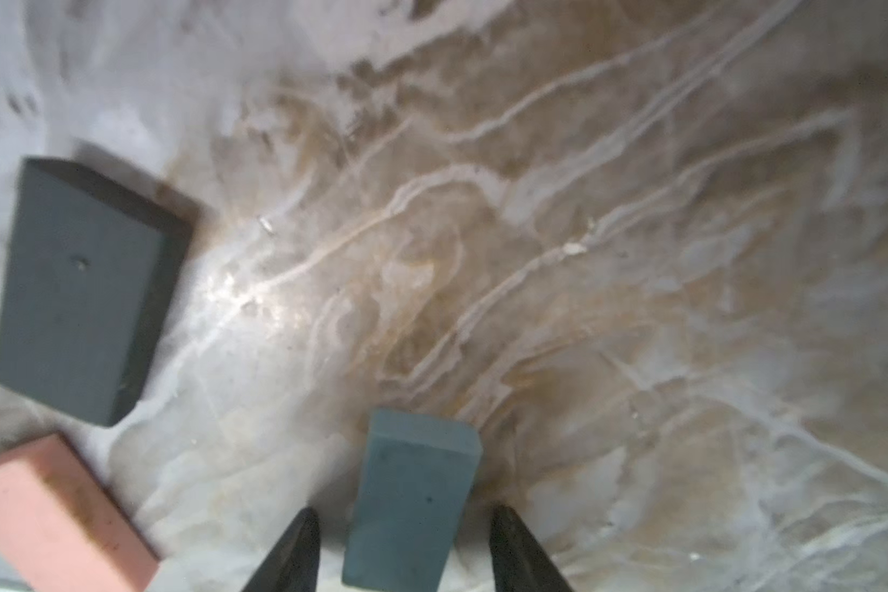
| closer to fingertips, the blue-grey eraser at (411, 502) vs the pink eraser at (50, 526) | The blue-grey eraser. |
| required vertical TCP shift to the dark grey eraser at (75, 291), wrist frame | 6 cm up. |
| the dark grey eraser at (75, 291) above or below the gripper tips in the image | Above. |
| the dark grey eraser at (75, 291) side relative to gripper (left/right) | Left. |
